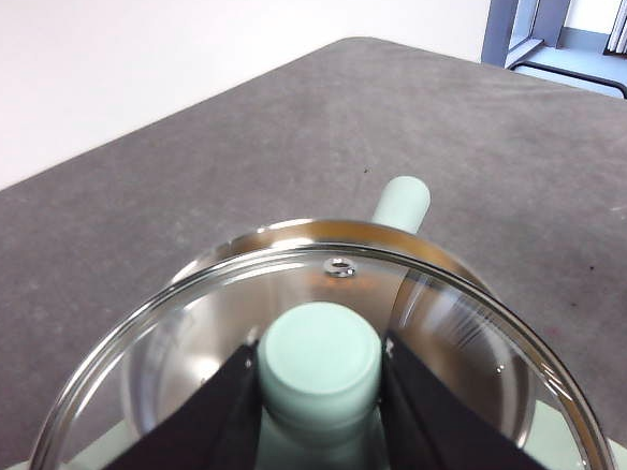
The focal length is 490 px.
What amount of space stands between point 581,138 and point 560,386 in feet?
1.75

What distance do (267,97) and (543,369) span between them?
2.019 ft

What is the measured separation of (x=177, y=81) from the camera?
657mm

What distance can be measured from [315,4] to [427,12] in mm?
404

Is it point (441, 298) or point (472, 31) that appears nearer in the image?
point (441, 298)

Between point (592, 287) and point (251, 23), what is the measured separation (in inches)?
22.44

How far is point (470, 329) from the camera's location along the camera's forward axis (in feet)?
0.58

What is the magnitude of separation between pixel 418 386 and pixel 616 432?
0.30 metres

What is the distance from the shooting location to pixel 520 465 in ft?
0.23

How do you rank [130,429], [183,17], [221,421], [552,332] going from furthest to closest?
[183,17], [552,332], [130,429], [221,421]

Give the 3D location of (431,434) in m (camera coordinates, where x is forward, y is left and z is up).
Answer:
(0.076, -0.018, -0.031)

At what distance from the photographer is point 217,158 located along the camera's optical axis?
57.7cm

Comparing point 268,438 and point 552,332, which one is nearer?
point 268,438

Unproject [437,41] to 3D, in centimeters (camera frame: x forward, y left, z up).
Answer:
(119.0, -30.3, 47.4)

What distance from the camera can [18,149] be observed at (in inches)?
20.99

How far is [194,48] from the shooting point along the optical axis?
2.159 ft

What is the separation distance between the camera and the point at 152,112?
2.121 ft

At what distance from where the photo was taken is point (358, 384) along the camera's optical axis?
0.10m

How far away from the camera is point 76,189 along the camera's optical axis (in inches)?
20.91

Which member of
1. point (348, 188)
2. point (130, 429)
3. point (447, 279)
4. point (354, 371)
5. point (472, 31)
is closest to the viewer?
point (354, 371)

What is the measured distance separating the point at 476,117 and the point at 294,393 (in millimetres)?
614

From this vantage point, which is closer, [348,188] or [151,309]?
[151,309]

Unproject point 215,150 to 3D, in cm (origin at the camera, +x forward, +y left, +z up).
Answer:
(59.0, 11.9, 10.2)
